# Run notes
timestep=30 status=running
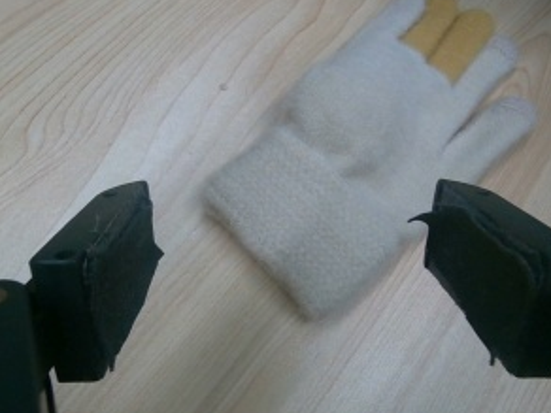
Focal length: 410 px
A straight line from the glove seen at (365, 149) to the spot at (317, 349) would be 9.1 cm long.
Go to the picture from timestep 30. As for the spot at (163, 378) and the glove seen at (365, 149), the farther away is the glove seen at (365, 149).
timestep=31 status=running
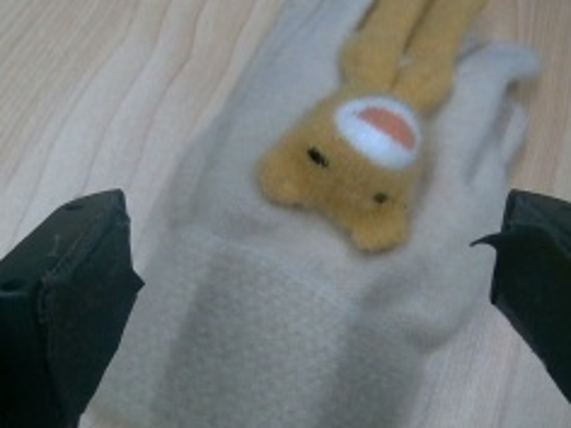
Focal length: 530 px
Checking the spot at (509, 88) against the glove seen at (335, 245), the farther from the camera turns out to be the spot at (509, 88).
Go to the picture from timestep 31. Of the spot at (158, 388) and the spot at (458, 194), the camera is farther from the spot at (458, 194).
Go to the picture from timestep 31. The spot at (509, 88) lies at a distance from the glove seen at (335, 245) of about 10.7 cm.
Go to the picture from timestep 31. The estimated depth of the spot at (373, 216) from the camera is 13.2 cm.
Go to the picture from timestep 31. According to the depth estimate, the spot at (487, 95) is 16.9 cm from the camera.
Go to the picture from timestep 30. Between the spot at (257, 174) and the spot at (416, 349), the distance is 10.0 cm.
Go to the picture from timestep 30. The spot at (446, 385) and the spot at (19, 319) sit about 16.1 cm from each other.
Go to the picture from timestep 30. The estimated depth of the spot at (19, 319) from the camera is 6.3 cm.
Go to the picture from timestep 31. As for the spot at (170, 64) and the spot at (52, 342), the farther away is the spot at (170, 64).
